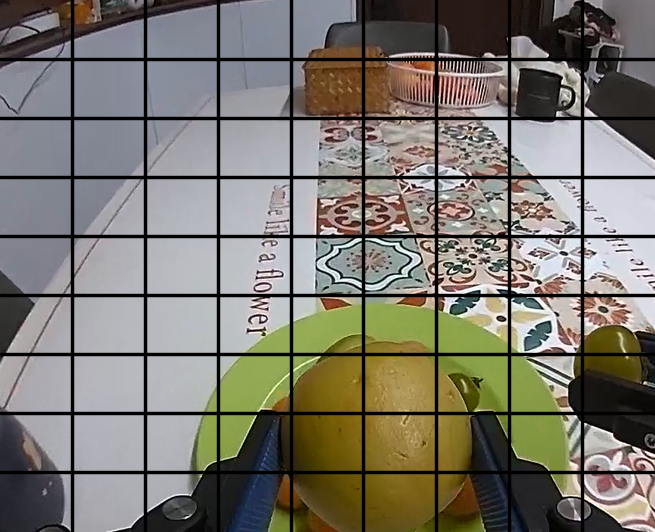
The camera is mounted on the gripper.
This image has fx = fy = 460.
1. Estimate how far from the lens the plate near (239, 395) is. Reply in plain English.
That's 28.4 cm.
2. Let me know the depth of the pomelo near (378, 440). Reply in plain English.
It's about 9.0 cm away.
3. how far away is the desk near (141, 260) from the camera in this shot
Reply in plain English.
It's roughly 46.3 cm from the lens.
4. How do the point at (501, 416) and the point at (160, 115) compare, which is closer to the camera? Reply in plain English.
Pretty sure it's the point at (501, 416).
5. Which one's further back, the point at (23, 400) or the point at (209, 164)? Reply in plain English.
Probably the point at (209, 164).
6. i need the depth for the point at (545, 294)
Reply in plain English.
It's about 37.2 cm away.
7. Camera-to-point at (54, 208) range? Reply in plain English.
About 112.9 cm from the camera.
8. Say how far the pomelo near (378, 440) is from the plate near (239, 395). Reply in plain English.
I get 21.0 cm.
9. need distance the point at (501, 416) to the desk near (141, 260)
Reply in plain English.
37.9 cm or so.
